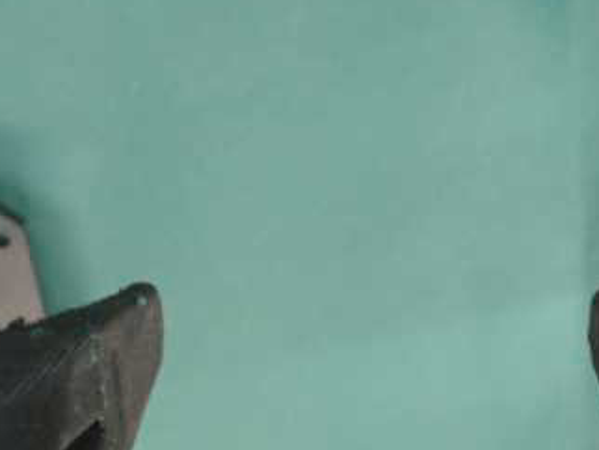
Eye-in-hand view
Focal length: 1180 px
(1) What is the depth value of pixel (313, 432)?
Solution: 17.1 inches
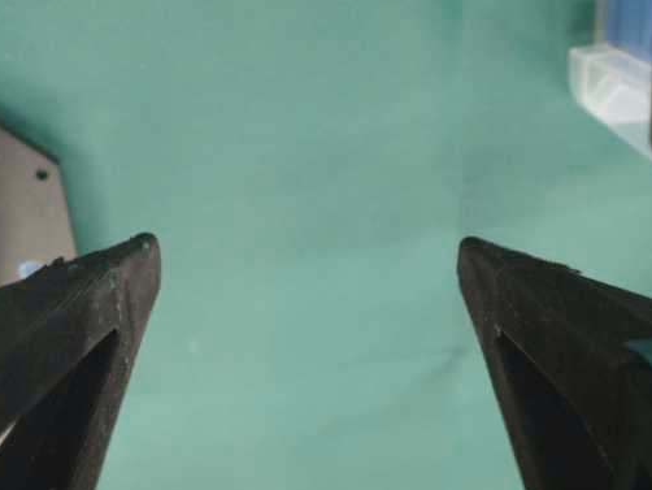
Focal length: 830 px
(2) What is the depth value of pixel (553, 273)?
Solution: 5.3 inches
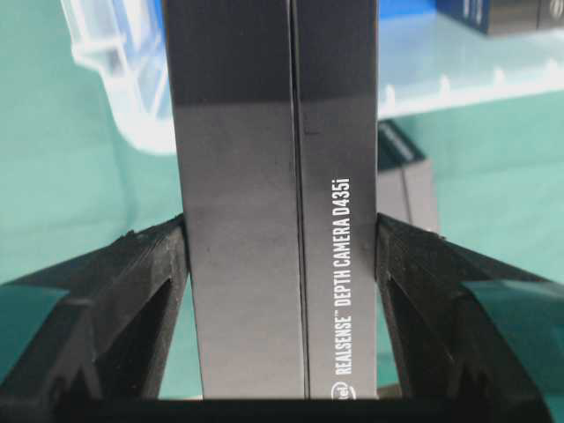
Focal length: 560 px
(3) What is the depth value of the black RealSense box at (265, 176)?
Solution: 5.9 inches
